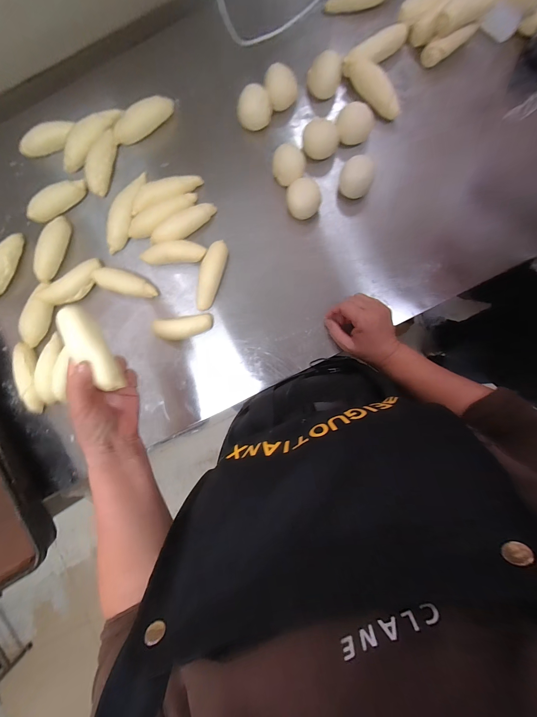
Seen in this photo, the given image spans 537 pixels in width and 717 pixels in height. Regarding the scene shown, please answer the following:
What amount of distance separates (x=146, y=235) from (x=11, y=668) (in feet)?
6.897

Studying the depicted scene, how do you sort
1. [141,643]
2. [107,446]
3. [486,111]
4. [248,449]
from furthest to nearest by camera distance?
[486,111], [107,446], [248,449], [141,643]

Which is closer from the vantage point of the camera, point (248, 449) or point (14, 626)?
point (248, 449)

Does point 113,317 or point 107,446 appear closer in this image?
point 107,446

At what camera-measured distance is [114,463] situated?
301 mm

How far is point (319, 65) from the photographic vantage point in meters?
0.436

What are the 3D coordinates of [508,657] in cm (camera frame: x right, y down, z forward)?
(10.4, 12.9, 11.7)

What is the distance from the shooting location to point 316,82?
449 millimetres

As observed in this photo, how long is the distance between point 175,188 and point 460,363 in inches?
42.09

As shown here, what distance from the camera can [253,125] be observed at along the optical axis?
459 millimetres

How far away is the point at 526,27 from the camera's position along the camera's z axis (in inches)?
17.35

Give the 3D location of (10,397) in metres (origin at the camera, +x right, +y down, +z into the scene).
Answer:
(-0.454, 0.069, 0.476)

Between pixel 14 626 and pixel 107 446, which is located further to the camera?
pixel 14 626

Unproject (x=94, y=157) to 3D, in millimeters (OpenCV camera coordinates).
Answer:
(-290, -335, 450)

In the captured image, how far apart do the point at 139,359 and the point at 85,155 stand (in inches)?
14.13

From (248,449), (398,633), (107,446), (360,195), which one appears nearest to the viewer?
(398,633)

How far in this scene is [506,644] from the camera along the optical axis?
0.390 feet

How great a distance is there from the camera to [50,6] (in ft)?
1.583

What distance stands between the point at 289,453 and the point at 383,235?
917 mm

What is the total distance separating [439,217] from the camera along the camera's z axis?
707mm

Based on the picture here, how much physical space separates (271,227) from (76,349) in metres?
0.372

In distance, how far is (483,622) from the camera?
0.126 meters

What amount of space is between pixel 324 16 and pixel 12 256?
696 millimetres
